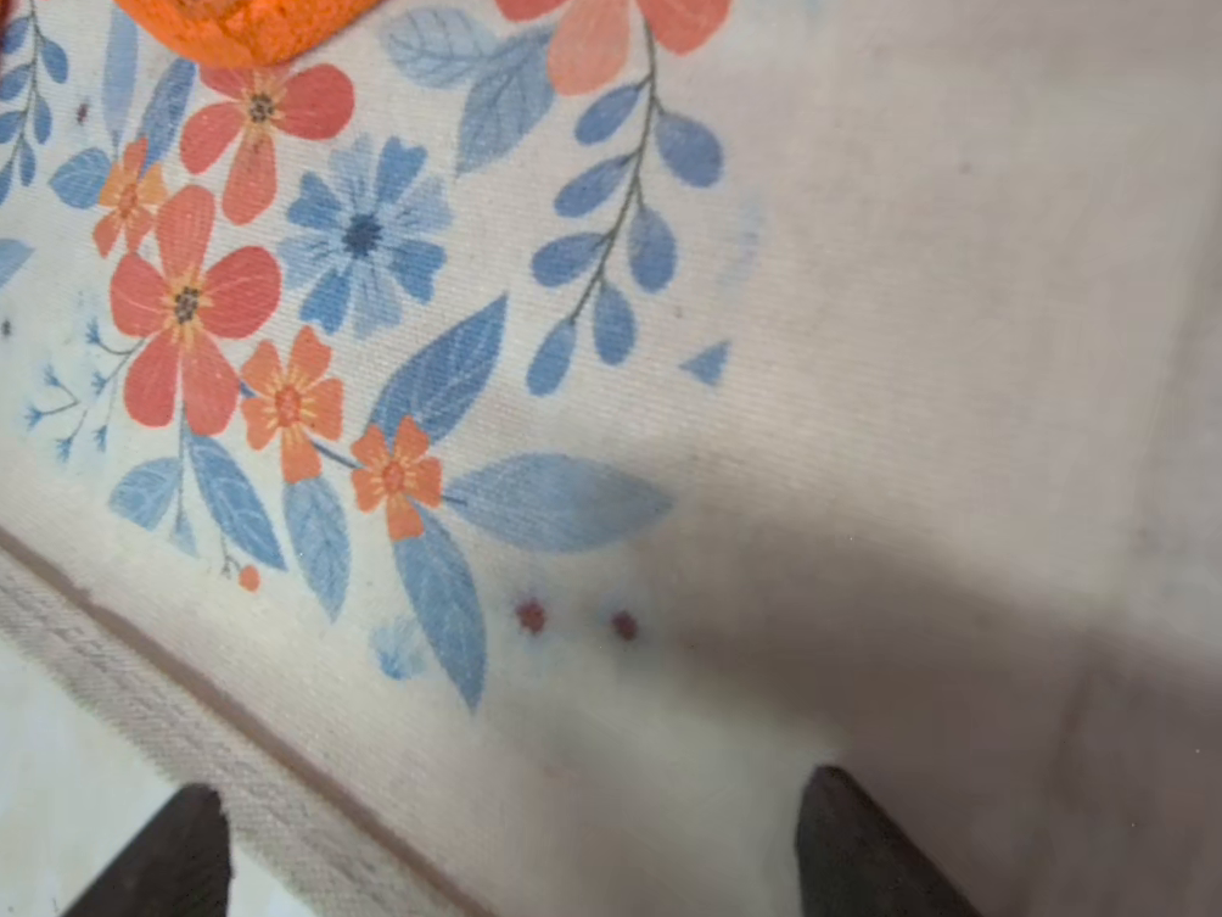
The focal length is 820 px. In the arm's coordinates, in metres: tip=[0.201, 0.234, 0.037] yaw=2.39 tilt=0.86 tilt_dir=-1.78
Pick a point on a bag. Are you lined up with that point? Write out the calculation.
Bag: at (620, 345)
Where the gripper would land if it went straight down: (613, 781)
Gap right in the image ~ 0.008 m
Gap up in the image ~ 0.056 m
Image right, in the arm's axes = (cos(yaw), sin(yaw)) = (cos(2.39), sin(2.39)) = (-0.731, 0.683)
Image up, in the arm's axes = (-sin(yaw), cos(yaw)) = (-0.683, -0.731)
Move = gap right * image right + gap up * image up = 0.008 * (-0.731, 0.683) + 0.056 * (-0.683, -0.731) = (-0.044, -0.035) m
Goal = tip + move = (0.201, 0.234) + (-0.044, -0.035) = (0.157, 0.199) m
Distance to move = sqrt((-0.044)**2 + (-0.035)**2) = 0.056 m
Lined up (within 0.02 m)? 0.056 >= 0.02, so no
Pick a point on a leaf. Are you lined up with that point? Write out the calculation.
Leaf: at (547, 502)
Where the gripper would land if it went straight down: (613, 781)
Gap right in the image ~ -0.007 m
Gap up in the image ~ 0.036 m
Image right, in the arm's axes = (cos(yaw), sin(yaw)) = (cos(2.39), sin(2.39)) = (-0.731, 0.683)
Image up, in the arm's axes = (-sin(yaw), cos(yaw)) = (-0.683, -0.731)
Move = gap right * image right + gap up * image up = -0.007 * (-0.731, 0.683) + 0.036 * (-0.683, -0.731) = (-0.019, -0.031) m
Goal = tip + move = (0.201, 0.234) + (-0.019, -0.031) = (0.182, 0.203) m
Distance to move = sqrt((-0.019)**2 + (-0.031)**2) = 0.036 m
Lined up (within 0.02 m)? 0.036 >= 0.02, so no
